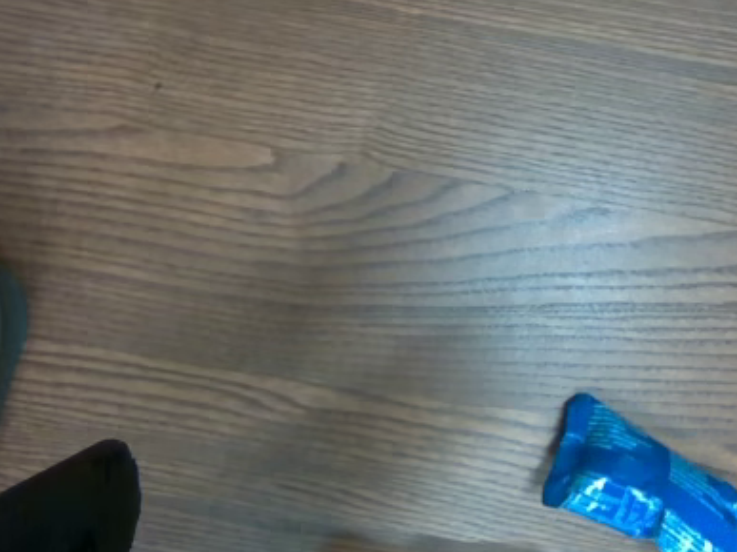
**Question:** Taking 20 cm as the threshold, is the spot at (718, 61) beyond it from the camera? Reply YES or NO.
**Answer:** YES

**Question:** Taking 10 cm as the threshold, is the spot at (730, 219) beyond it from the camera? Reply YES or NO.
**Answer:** YES

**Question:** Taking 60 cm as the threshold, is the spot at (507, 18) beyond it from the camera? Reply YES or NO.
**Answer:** NO

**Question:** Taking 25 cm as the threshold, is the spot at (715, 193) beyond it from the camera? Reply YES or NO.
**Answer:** YES

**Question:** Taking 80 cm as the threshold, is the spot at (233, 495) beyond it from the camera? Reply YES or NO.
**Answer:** NO

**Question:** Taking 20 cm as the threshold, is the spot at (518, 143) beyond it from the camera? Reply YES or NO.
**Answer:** YES

